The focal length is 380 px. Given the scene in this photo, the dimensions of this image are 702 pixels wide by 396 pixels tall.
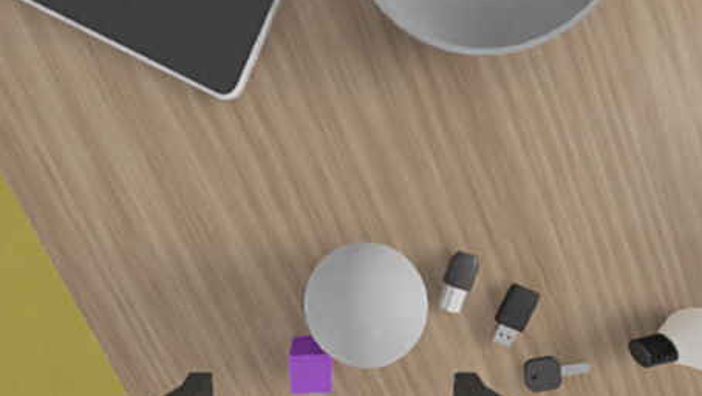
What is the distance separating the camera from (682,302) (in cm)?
24.8

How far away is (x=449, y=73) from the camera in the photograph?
0.226m

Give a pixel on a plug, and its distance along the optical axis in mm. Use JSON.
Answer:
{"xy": [458, 280], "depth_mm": 226}

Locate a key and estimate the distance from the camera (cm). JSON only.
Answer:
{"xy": [549, 372], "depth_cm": 24.6}

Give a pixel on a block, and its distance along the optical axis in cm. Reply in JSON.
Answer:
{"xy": [310, 367], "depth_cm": 21.6}

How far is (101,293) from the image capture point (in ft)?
0.757

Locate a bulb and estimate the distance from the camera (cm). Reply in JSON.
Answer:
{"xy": [691, 342], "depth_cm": 22.1}

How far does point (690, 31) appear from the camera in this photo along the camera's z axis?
23.0 centimetres

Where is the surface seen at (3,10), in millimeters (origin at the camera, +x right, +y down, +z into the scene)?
(-198, -107, 211)

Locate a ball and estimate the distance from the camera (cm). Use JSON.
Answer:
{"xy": [365, 305], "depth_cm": 17.2}

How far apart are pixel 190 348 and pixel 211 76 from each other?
0.170 m

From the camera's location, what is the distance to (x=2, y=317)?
112.8 cm

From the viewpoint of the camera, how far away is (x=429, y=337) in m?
0.243

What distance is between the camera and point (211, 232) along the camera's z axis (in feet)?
0.753

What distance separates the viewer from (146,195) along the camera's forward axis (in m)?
0.225

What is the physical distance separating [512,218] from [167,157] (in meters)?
0.213

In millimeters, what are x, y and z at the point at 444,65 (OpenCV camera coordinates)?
(54, -76, 225)
